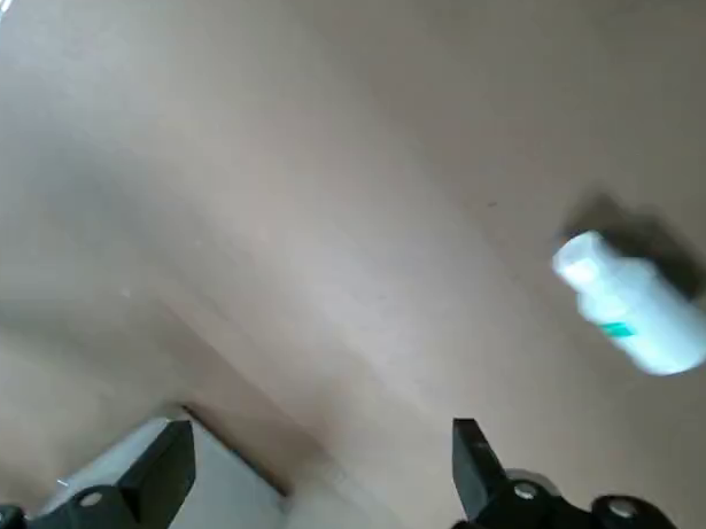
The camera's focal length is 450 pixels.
nearest pick (point (392,445), the disinfectant at pixel (630,306)): The disinfectant at pixel (630,306)
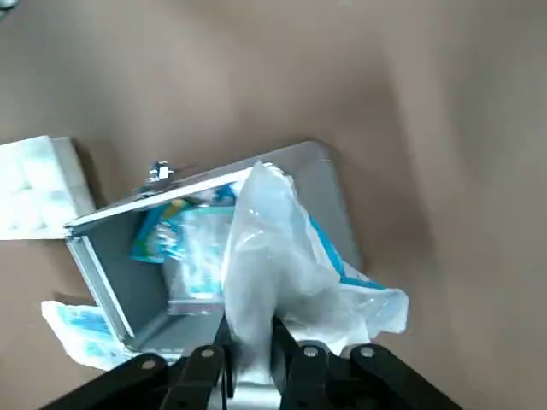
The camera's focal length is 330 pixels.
nearest pick (point (351,391), point (152,321)): Point (351,391)
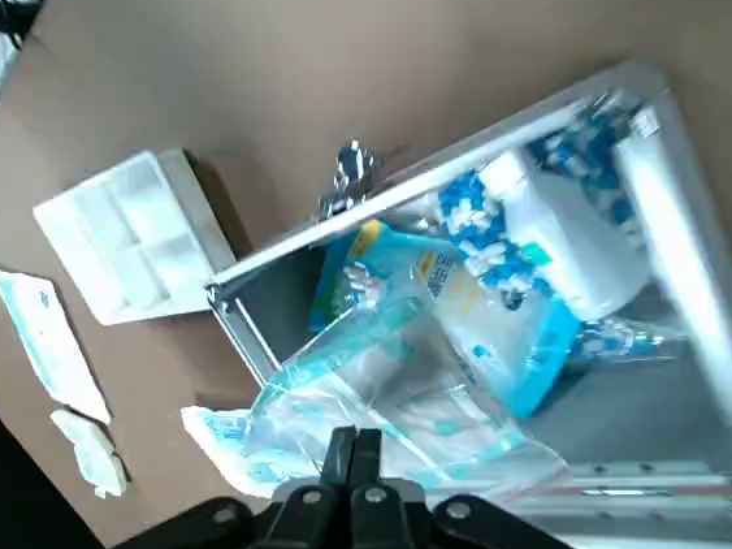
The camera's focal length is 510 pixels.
nearest pick (point (514,18), point (442,336)): Point (442,336)
